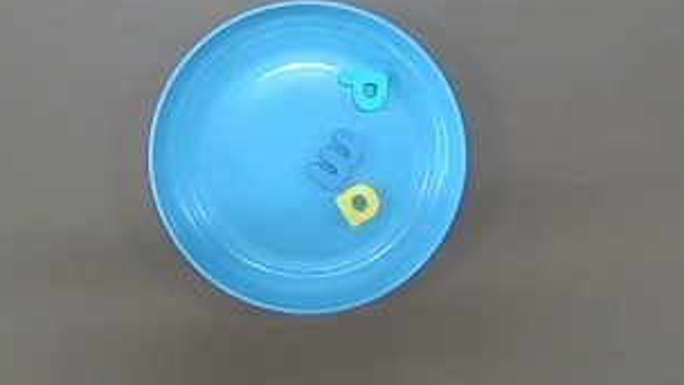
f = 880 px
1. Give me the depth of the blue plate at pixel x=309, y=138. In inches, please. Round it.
22
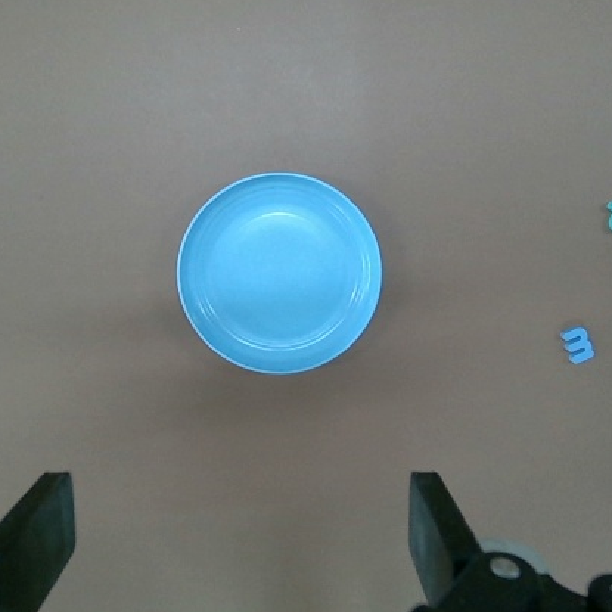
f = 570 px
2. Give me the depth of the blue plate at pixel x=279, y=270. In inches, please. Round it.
22
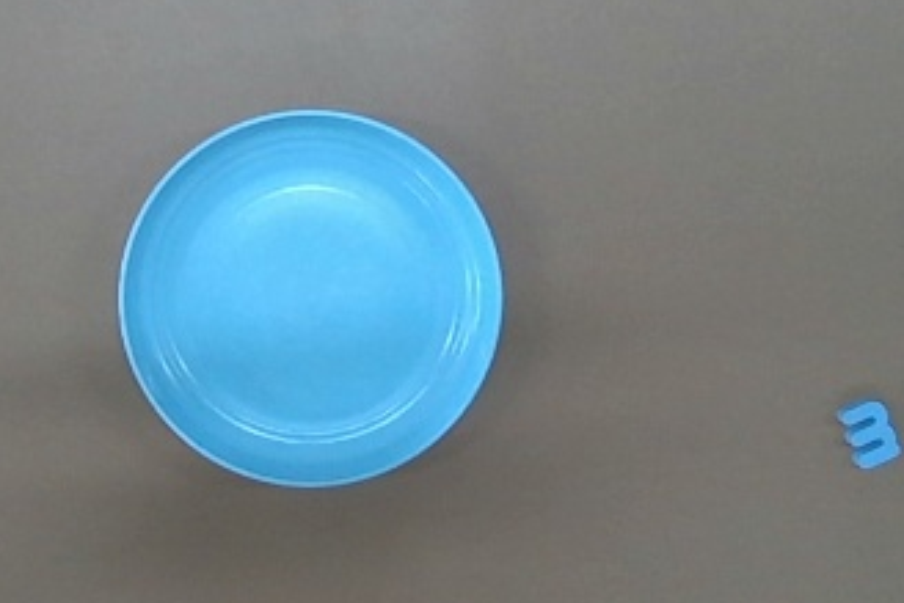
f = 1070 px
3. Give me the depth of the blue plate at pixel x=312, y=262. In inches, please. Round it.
22
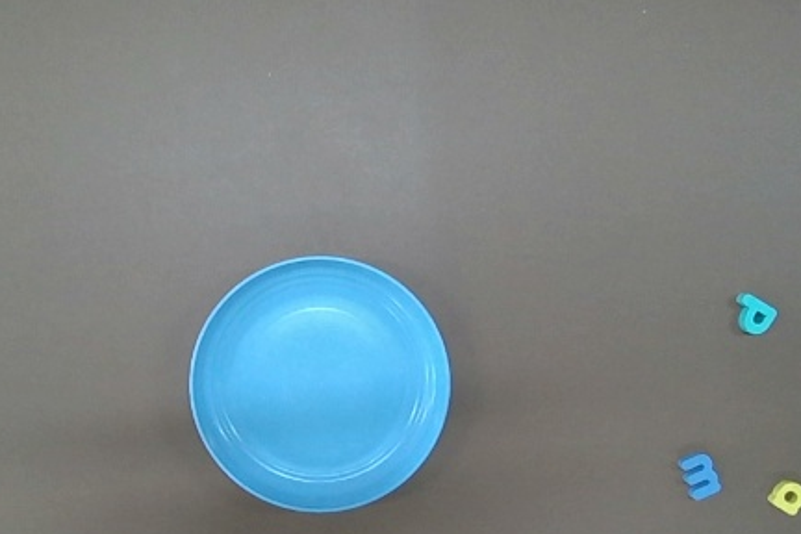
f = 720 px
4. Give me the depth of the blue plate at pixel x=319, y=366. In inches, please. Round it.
22
